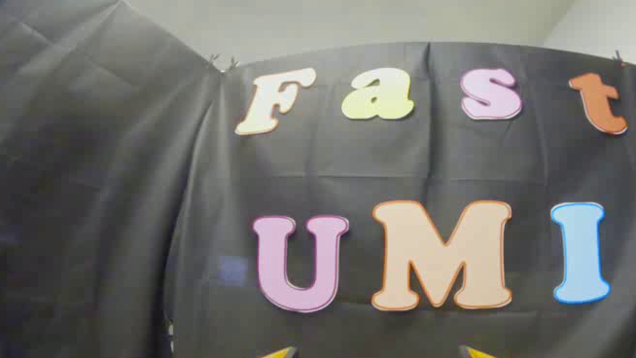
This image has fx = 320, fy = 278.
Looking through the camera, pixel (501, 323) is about 57.4 cm away.
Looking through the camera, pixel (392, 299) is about 68.8 cm away.
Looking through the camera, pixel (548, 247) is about 60.4 cm away.
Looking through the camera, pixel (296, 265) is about 81.9 cm away.
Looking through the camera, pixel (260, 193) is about 94.8 cm away.
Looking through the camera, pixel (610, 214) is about 56.6 cm away.
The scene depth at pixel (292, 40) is 196.1 cm.
